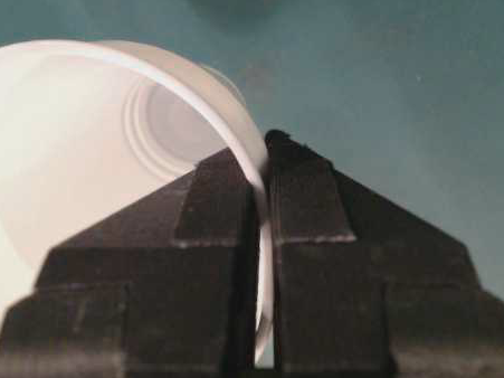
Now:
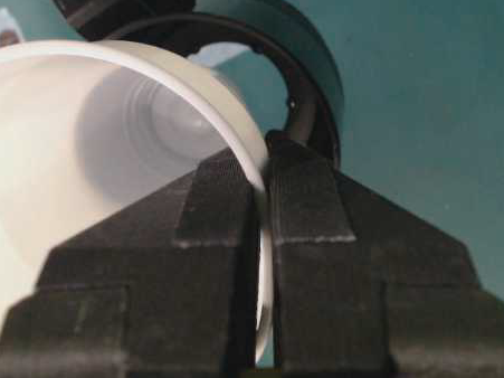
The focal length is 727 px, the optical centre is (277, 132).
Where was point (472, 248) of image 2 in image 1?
[455, 134]
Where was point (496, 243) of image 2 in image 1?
[487, 125]
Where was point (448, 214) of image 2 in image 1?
[424, 90]
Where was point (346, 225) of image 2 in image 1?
on the gripper
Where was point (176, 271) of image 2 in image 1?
on the gripper
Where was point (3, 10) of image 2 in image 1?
out of view
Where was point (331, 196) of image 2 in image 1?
on the gripper
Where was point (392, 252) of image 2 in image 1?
on the gripper
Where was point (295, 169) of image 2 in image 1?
on the gripper
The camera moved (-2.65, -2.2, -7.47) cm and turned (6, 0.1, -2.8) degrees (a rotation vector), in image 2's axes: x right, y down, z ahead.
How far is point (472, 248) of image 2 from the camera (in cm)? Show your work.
Match in image 1: (455, 134)
Lens distortion: small
Without the rotation = (455, 134) rotated by (-6, -0.1, 2.8) degrees = (453, 219)
Disparity in y = 219 − 248 = -29 px
Pixels from centre = 219 − 132 = 87 px
Depth = (focal length × move down − pixels from centre × move ahead) ÷ disparity = (727 × (-2.2) − 87 × (-7.47)) ÷ (-29) = (-1599.4 − (-649.89)) ÷ (-29) = -949.51 ÷ (-29) = 32.7 cm
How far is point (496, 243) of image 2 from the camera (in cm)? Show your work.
Match in image 1: (487, 125)
Lens distortion: small
Without the rotation = (487, 125) rotated by (-6, -0.1, 2.8) degrees = (485, 212)
Disparity in y = 212 − 243 = -31 px
Pixels from centre = 212 − 132 = 80 px
Depth = (focal length × move down − pixels from centre × move ahead) ÷ disparity = (727 × (-2.2) − 80 × (-7.47)) ÷ (-31) = (-1599.4 − (-597.6)) ÷ (-31) = -1001.8 ÷ (-31) = 32.3 cm
